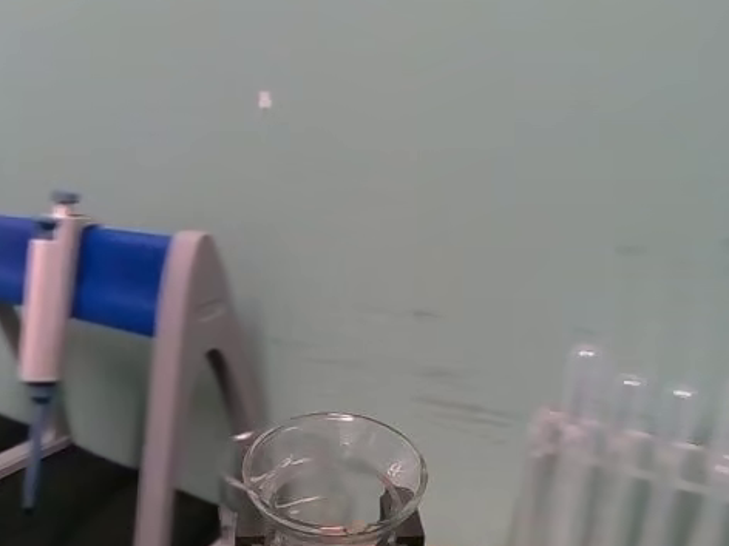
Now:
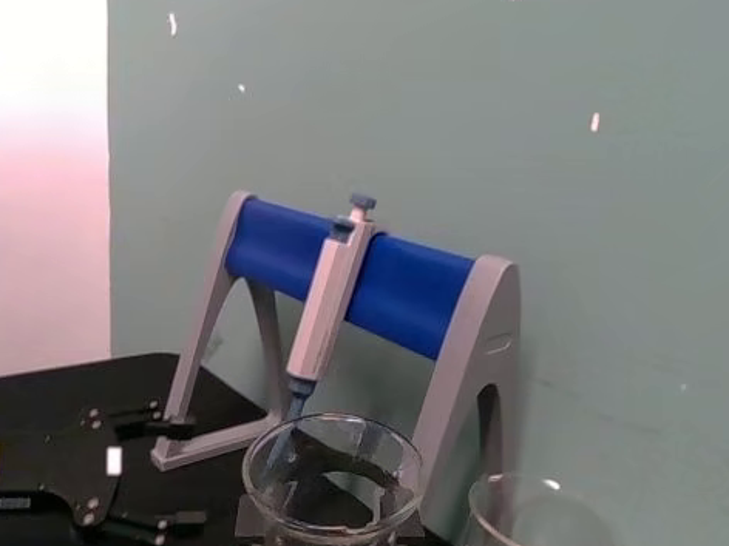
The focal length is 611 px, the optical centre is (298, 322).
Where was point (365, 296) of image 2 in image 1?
[87, 290]
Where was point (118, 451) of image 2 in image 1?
out of view
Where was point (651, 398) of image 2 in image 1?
[354, 335]
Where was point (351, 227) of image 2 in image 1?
[55, 223]
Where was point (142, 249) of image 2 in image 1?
out of view
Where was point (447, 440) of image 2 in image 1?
[178, 409]
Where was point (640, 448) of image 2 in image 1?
[355, 380]
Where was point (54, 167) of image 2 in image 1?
out of view
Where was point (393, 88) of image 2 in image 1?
[92, 83]
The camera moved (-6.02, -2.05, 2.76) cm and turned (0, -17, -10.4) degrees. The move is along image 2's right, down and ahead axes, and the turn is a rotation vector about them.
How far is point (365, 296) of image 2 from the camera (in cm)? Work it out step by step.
Match in image 1: (87, 290)
Lens distortion: small
Without the rotation = (87, 290) rotated by (0, 17, 10.4) degrees = (284, 272)
Shift in x = 284 - 365 = -81 px
Pixels from centre = 284 - 298 = -14 px
Depth = (focal length * move right - pixels from centre * move ahead) / shift = (611 * (-6.02) - (-14) * 2.76) / (-81) = (-3678.22 - (-38.64)) / (-81) = -3639.58 / (-81) = 44.9 cm
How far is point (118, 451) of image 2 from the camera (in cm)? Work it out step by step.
Match in image 1: out of view, so can't triangulate
Depth ~ 38.5 cm
